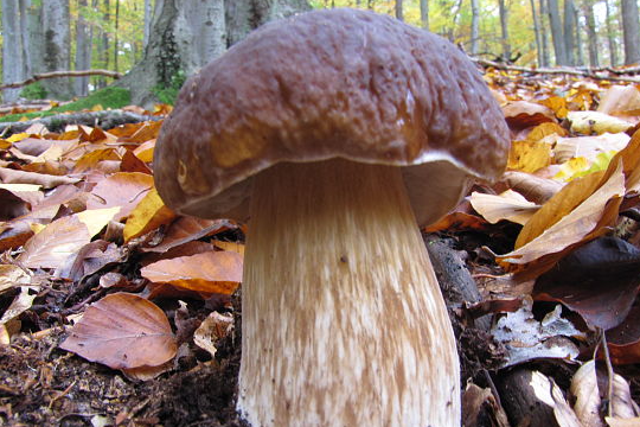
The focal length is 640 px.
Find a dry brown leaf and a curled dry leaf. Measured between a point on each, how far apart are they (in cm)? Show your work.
Dry brown leaf: at (123, 333), depth ~ 27.5 cm
Curled dry leaf: at (568, 218), depth ~ 26.6 cm
Difference across the image ~ 19.3 cm
Depth difference = 27.5 - 26.6 = 0.9 cm
Distance = sqrt(difference across the image**2 + depth difference**2) = sqrt(19.3**2 + 0.9**2) = 19.3 cm
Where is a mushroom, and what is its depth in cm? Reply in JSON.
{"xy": [336, 233], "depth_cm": 21.8}
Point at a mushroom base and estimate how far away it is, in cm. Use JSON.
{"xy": [343, 330], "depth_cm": 21.3}
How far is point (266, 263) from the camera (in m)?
0.226
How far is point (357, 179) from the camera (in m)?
0.219
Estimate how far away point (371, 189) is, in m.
0.220
